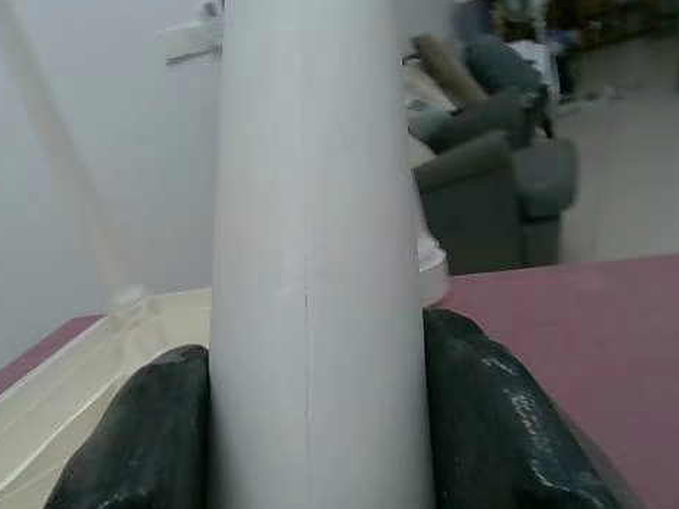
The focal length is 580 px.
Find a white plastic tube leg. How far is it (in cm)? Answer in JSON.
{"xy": [320, 475], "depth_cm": 7.3}
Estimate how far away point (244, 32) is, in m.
0.09
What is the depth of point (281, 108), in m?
0.09
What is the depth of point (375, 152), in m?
0.09
